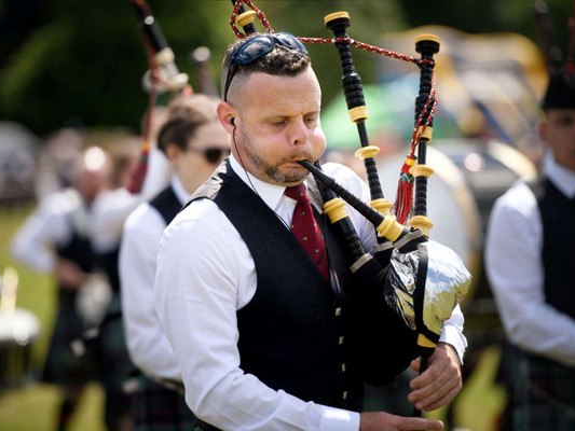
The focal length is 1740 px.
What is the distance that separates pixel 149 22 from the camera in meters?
6.60

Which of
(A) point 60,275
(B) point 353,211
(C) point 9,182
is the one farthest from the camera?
(C) point 9,182

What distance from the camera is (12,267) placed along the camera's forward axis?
2533 centimetres

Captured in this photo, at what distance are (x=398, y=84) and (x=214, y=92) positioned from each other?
19360 millimetres

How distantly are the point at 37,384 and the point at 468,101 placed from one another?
14079mm

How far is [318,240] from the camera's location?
405 centimetres

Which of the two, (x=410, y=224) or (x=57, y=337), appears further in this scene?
(x=57, y=337)

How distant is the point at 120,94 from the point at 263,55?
36.2 metres

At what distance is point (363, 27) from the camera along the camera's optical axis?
3087cm

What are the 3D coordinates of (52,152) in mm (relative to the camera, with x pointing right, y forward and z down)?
(-6036, 44599, -1620)

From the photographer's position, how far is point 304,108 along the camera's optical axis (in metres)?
3.81

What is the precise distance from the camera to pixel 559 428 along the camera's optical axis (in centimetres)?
660

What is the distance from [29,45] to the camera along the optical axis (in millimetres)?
42131

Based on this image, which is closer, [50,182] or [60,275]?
[60,275]

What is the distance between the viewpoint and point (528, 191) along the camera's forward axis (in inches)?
268

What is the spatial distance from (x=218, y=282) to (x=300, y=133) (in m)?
0.37

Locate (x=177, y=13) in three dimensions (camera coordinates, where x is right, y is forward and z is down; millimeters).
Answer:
(-2250, 35533, -4137)

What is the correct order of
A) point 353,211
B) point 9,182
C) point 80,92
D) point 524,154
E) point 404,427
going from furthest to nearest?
point 9,182
point 80,92
point 524,154
point 353,211
point 404,427

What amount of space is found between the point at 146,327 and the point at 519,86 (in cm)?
2202

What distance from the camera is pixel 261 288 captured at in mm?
3844

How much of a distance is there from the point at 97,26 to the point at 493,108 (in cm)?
1614

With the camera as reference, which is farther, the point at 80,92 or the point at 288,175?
the point at 80,92

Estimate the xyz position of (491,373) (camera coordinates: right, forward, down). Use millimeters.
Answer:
(1647, 14030, 1276)
